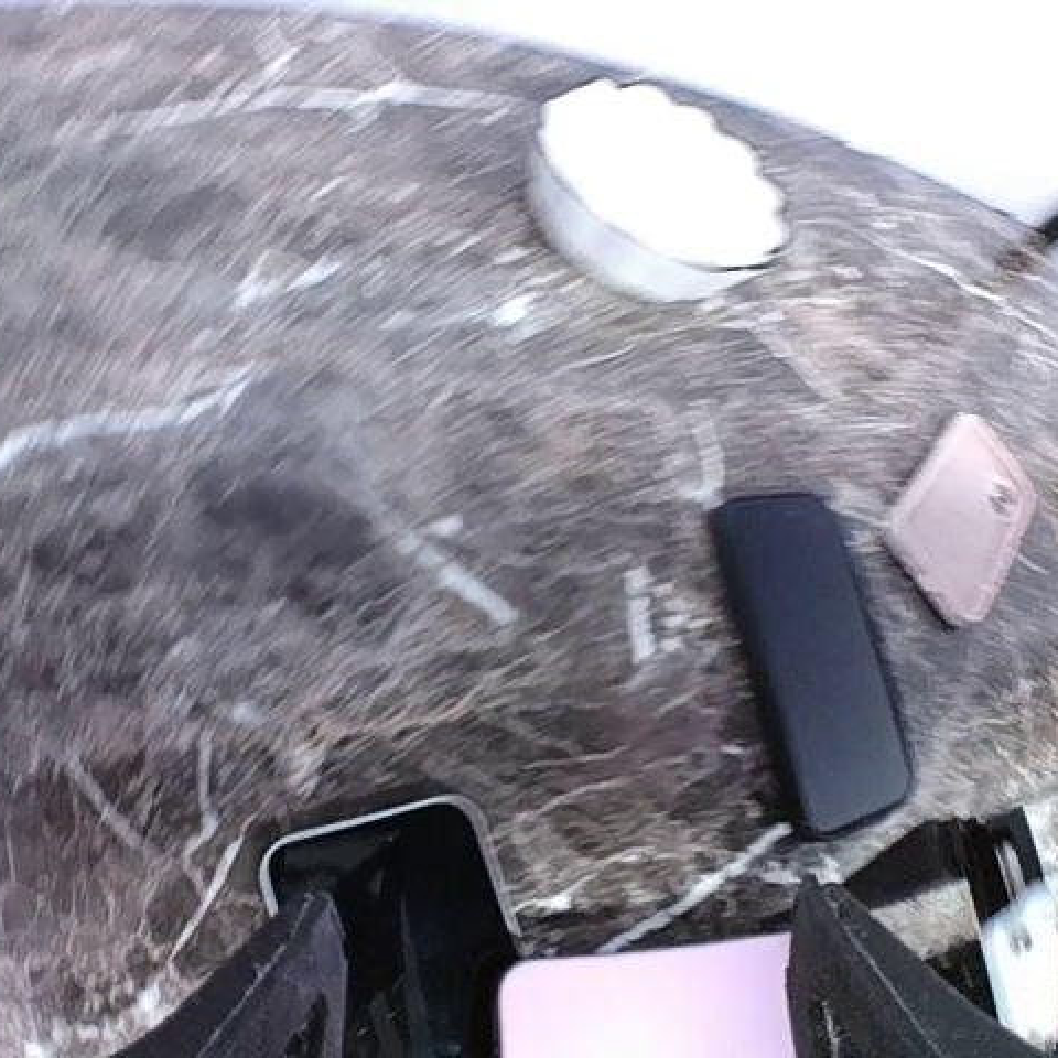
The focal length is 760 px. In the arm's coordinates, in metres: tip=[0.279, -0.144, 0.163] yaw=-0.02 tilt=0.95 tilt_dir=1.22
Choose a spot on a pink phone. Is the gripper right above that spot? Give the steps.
Pink phone: at (957, 523)
Spot straight below the gripper: (380, 902)
Gap right in the image ~ 0.314 m
Gap up in the image ~ 0.187 m
Image right, in the arm's axes = (cos(yaw), sin(yaw)) = (cos(-0.02), sin(-0.02)) = (1.000, -0.020)
Image up, in the arm's axes = (-sin(yaw), cos(yaw)) = (0.020, 1.000)
Move = gap right * image right + gap up * image up = 0.314 * (1.000, -0.020) + 0.187 * (0.020, 1.000) = (0.318, 0.181) m
Target = tip + move = (0.279, -0.144) + (0.318, 0.181) = (0.597, 0.037) m
Length of the move = sqrt(0.318**2 + 0.181**2) = 0.366 m
Lined up (within 0.02 m)? 0.366 >= 0.02, so no
